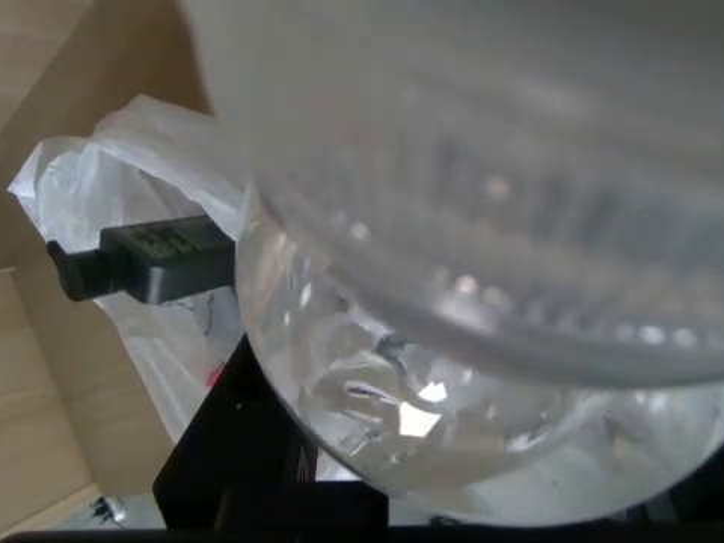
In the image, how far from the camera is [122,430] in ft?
1.837

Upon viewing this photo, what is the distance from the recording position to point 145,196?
42.9 centimetres

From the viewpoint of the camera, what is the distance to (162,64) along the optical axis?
1.400 ft

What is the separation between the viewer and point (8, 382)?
2.206 ft

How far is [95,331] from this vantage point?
1.802 feet

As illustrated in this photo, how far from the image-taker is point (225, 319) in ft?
1.498

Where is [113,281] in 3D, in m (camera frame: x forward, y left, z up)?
(0.343, 0.164, -0.006)

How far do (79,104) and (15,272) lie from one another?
0.264 meters

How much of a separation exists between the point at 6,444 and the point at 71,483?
0.308ft

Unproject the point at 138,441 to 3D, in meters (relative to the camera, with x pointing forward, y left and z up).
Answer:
(0.548, 0.238, -0.182)

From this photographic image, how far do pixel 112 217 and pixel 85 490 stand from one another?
423 mm

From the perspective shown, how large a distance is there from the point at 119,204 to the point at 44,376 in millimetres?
359

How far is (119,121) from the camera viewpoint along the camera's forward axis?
0.327 m

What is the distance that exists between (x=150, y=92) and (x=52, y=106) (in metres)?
0.106

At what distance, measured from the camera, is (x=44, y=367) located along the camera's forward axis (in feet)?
2.066

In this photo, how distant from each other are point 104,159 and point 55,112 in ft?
0.635

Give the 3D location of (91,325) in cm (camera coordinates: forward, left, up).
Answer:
(55.3, 28.8, -5.7)

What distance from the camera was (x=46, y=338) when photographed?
61.3 cm
